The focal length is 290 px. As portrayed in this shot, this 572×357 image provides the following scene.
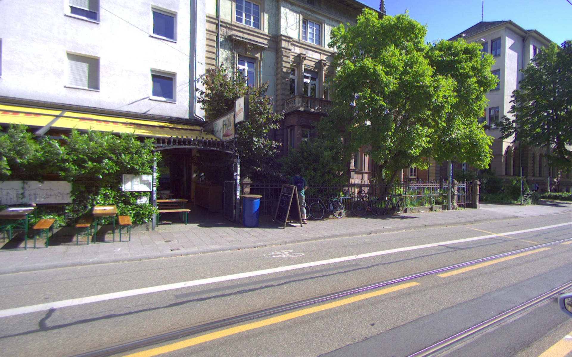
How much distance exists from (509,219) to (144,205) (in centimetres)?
1507

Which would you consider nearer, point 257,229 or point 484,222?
point 257,229

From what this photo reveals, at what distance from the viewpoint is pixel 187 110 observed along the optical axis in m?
14.8

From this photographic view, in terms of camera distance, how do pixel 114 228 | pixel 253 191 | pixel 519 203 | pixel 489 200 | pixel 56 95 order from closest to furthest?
1. pixel 114 228
2. pixel 253 191
3. pixel 56 95
4. pixel 519 203
5. pixel 489 200

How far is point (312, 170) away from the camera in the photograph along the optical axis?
11.7m

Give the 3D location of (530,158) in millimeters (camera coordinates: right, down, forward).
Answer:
(31434, -2729, 38128)

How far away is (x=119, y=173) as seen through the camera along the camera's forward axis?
27.9 ft

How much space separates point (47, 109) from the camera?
986 cm

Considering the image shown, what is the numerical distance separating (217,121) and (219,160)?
74.6 inches

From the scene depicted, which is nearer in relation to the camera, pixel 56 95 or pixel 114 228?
pixel 114 228

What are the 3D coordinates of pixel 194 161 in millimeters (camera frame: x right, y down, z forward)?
(-4411, -873, 13810)

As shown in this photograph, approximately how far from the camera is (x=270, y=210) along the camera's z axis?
10.7 m

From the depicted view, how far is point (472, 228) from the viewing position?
10.4 m

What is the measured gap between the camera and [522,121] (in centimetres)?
3080

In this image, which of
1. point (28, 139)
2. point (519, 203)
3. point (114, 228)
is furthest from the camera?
point (519, 203)

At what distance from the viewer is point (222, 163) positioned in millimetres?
11065

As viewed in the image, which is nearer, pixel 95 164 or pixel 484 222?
pixel 95 164

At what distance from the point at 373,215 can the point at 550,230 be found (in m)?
5.84

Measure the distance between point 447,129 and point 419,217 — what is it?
458 cm

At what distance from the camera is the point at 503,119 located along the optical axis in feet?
114

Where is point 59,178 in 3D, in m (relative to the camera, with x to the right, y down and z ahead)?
(-5.88, -0.07, 7.54)

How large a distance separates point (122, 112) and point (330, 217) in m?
9.83

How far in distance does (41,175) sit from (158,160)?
3385 millimetres
